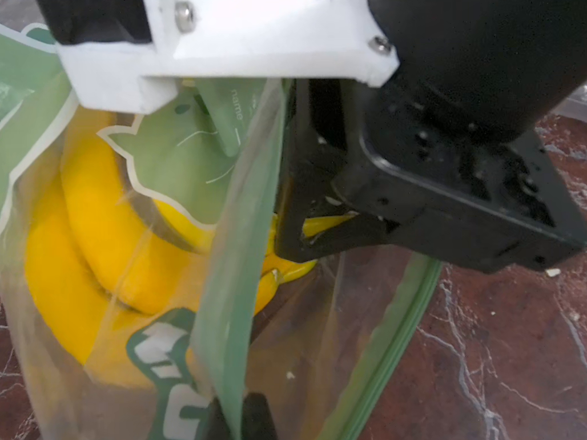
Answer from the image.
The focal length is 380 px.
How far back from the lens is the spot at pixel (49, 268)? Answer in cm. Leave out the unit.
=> 16.7
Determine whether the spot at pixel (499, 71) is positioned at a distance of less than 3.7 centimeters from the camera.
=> no
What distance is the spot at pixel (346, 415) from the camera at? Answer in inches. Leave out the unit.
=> 6.4
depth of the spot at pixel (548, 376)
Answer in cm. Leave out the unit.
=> 16.6
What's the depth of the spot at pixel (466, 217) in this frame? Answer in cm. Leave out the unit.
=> 9.3
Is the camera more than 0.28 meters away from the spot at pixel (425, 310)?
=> no
